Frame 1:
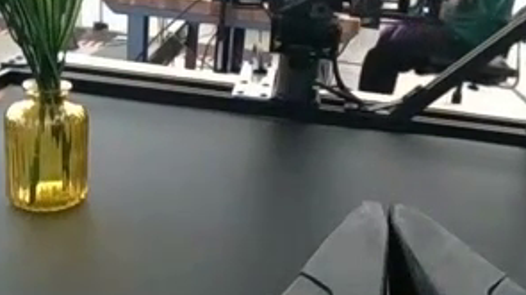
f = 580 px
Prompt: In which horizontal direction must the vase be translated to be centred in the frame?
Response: right

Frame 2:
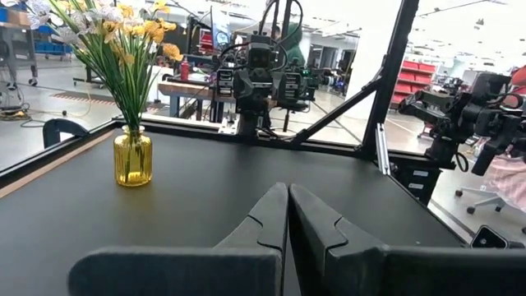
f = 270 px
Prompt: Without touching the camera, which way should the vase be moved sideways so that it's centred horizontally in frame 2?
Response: right

